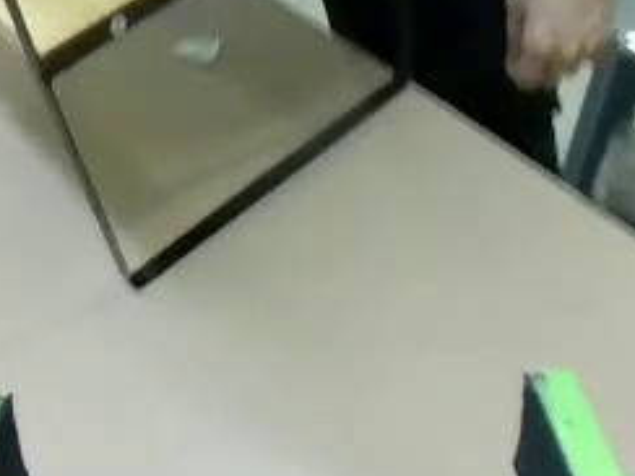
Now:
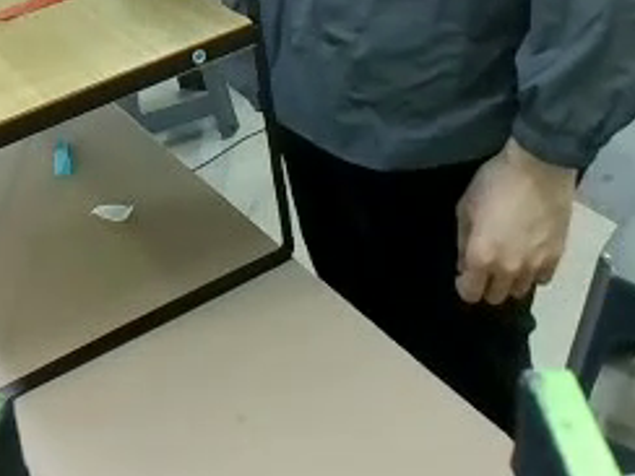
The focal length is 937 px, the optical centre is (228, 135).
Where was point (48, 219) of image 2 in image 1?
[126, 62]
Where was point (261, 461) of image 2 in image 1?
[446, 313]
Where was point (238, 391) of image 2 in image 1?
[399, 238]
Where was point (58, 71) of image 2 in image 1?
out of view
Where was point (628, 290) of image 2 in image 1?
out of view
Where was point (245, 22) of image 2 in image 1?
out of view
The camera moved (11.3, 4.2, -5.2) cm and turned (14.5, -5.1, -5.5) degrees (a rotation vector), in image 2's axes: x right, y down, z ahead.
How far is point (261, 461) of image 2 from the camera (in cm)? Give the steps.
In image 1: (446, 313)
Lens distortion: too large to triangulate
Depth ≈ 44.5 cm
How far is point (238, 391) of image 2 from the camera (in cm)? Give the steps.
In image 1: (399, 238)
Lens distortion: too large to triangulate
Depth ≈ 49.0 cm
